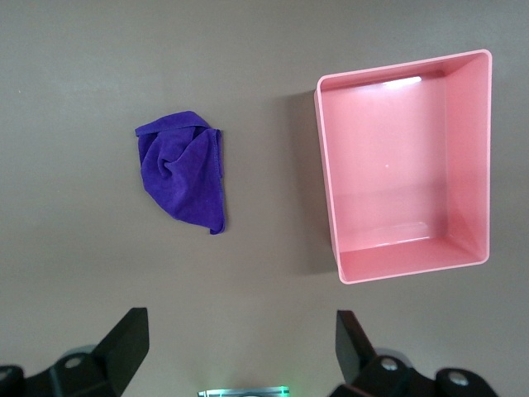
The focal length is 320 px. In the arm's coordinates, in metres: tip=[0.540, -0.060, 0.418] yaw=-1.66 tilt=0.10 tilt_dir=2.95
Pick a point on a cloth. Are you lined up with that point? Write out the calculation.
Cloth: at (180, 160)
Going straight down, the gripper lands at: (260, 181)
Error right in the picture ≈ -0.127 m
Error up in the picture ≈ 0.044 m
Picture right, in the arm's axes = (cos(yaw), sin(yaw)) = (cos(-1.66), sin(-1.66)) = (-0.089, -0.996)
Picture up, in the arm's axes = (-sin(yaw), cos(yaw)) = (0.996, -0.089)
Move = error right × picture right + error up × picture up = -0.127 × (-0.089, -0.996) + 0.044 × (0.996, -0.089) = (0.055, 0.123) m
Target = tip + move = (0.540, -0.060) + (0.055, 0.123) = (0.595, 0.063) m
Distance to move = √(0.055² + 0.123²) = 0.135 m
Lined up (within 0.02 m)? 0.135 ≥ 0.02, so no
